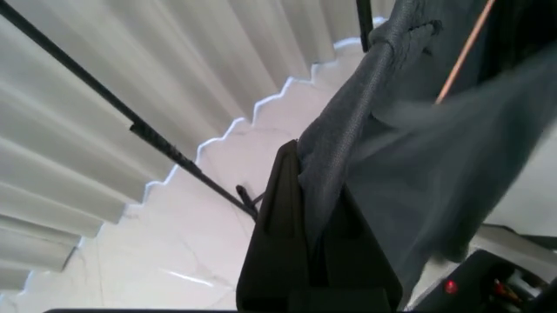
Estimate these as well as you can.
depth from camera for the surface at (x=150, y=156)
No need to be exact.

149 centimeters

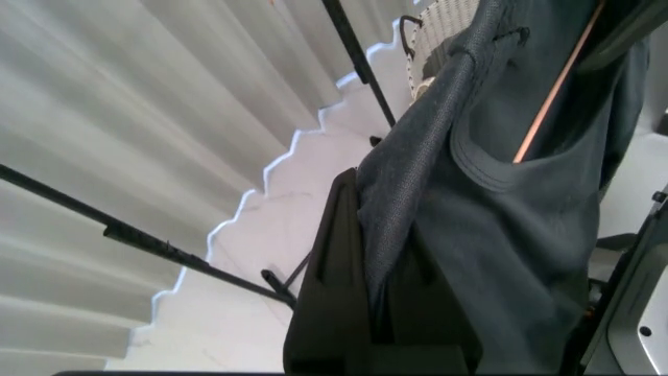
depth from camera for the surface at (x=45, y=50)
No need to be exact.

93 centimeters

